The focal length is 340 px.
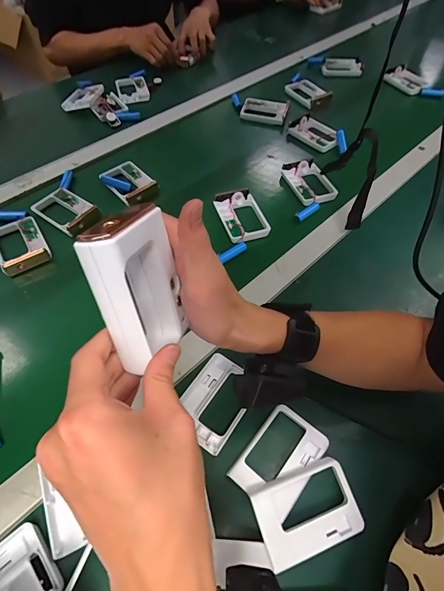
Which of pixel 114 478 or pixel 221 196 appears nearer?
pixel 114 478

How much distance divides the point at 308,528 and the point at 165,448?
218 mm

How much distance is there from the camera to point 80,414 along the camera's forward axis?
151 mm

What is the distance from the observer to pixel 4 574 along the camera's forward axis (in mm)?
288

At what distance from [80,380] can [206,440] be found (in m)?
0.23

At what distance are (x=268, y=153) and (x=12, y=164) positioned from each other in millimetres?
558

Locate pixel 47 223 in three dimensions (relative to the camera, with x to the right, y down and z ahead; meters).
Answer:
(-0.283, -0.117, 0.543)

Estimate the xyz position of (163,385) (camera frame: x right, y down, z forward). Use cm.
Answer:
(-3.4, 5.3, 19.6)

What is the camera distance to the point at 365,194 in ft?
1.54

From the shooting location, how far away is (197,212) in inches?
7.45

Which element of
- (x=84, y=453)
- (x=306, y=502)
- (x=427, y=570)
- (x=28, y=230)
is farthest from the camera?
(x=28, y=230)

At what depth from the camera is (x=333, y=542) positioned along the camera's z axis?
29.9 cm

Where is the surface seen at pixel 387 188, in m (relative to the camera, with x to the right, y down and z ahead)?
(0.346, -0.223, 0.700)

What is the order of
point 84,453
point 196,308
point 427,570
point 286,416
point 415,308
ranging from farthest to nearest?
point 415,308 > point 286,416 > point 427,570 > point 196,308 > point 84,453

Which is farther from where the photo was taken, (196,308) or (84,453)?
(196,308)

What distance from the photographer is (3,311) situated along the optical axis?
1.501ft

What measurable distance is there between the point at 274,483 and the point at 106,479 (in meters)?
0.22

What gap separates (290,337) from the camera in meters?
0.27

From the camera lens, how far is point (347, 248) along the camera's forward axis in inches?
21.03

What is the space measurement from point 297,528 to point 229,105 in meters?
0.81

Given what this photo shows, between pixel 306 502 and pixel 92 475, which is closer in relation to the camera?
pixel 92 475

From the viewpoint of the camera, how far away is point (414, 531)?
263 millimetres

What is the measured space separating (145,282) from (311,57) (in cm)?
97.7
